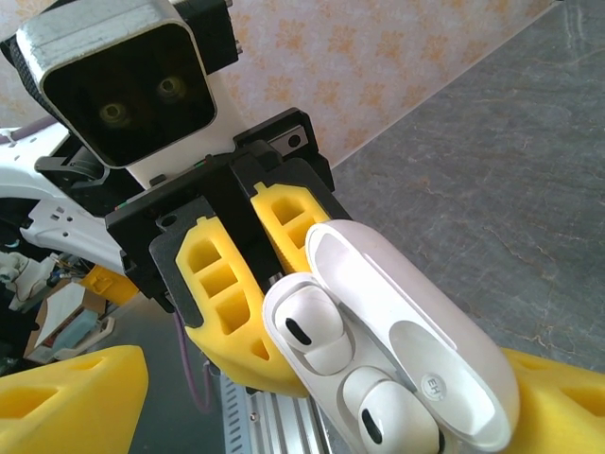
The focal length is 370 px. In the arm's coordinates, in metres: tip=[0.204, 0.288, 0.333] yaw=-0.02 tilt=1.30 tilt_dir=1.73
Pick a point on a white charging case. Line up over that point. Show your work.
White charging case: at (408, 331)
Spot straight below the gripper: (307, 362)
Offset right in the image ≈ 0.028 m
Offset up in the image ≈ -0.002 m
Image right, in the arm's axes = (cos(yaw), sin(yaw)) = (cos(-0.02), sin(-0.02)) = (1.000, -0.020)
Image up, in the arm's axes = (-sin(yaw), cos(yaw)) = (0.020, 1.000)
Move = offset right × image right + offset up × image up = 0.028 × (1.000, -0.020) + (-0.002) × (0.020, 1.000) = (0.028, -0.003) m
Target = tip + move = (0.204, 0.288) + (0.028, -0.003) = (0.232, 0.285) m
Length of the move = √(0.028² + (-0.003)²) = 0.028 m
Already lined up (within 0.02 m)? 0.028 ≥ 0.02, so no
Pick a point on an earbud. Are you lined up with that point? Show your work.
Earbud: at (307, 319)
Spot straight below the gripper: (307, 362)
Offset right in the image ≈ 0.007 m
Offset up in the image ≈ 0.004 m
Image right, in the arm's axes = (cos(yaw), sin(yaw)) = (cos(-0.02), sin(-0.02)) = (1.000, -0.020)
Image up, in the arm's axes = (-sin(yaw), cos(yaw)) = (0.020, 1.000)
Move = offset right × image right + offset up × image up = 0.007 × (1.000, -0.020) + 0.004 × (0.020, 1.000) = (0.007, 0.004) m
Target = tip + move = (0.204, 0.288) + (0.007, 0.004) = (0.211, 0.292) m
Length of the move = √(0.007² + 0.004²) = 0.008 m
Lined up (within 0.02 m)? 0.008 < 0.02, so yes
